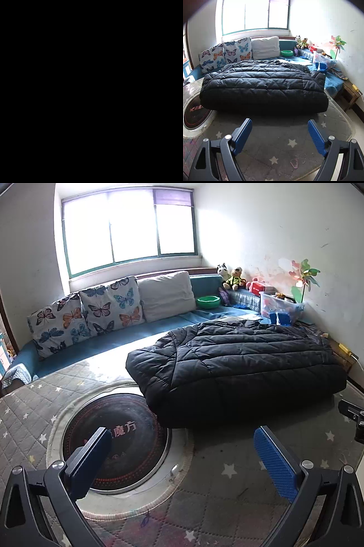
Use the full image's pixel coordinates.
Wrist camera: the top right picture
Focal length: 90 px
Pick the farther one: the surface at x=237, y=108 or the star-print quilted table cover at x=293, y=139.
the surface at x=237, y=108
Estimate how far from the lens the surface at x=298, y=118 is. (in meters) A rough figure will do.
~0.24 m
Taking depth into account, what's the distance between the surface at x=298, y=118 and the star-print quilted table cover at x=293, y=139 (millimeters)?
~70 mm
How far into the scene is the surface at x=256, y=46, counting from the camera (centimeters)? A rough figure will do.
~142 cm
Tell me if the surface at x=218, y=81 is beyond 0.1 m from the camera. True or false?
true
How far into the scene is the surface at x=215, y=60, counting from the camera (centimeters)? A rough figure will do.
~123 cm
